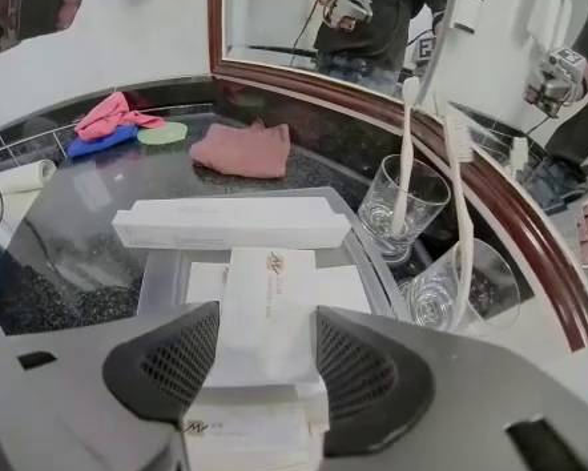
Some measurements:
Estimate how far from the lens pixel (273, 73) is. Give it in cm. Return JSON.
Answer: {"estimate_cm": 26.5}
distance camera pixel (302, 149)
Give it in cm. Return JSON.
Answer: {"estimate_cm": 34.0}
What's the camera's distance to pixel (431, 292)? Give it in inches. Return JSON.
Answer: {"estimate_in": 6.9}
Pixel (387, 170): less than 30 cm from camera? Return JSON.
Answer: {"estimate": true}
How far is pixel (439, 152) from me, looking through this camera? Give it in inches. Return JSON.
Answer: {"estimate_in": 7.3}
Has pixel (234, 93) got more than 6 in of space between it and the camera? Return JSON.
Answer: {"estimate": true}
